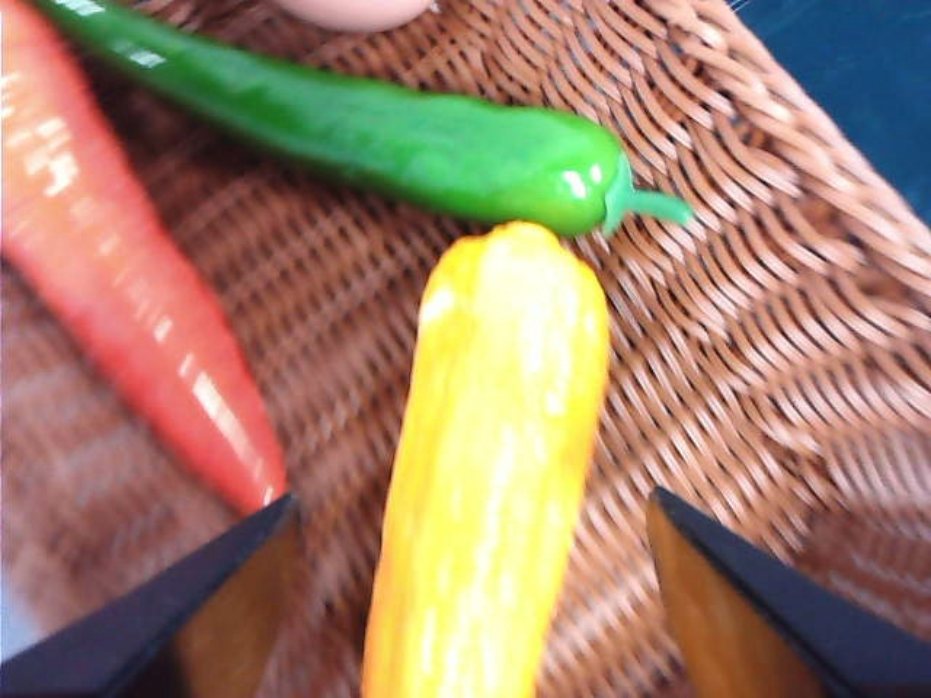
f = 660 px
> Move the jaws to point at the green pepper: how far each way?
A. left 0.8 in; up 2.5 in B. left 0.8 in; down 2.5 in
A. left 0.8 in; up 2.5 in
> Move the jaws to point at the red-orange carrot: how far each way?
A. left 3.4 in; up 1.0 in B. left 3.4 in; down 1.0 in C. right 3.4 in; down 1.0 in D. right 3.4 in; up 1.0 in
A. left 3.4 in; up 1.0 in
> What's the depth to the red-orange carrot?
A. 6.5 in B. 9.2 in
A. 6.5 in
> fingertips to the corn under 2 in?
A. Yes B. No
A. Yes
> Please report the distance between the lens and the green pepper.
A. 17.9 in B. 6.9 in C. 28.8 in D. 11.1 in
B. 6.9 in
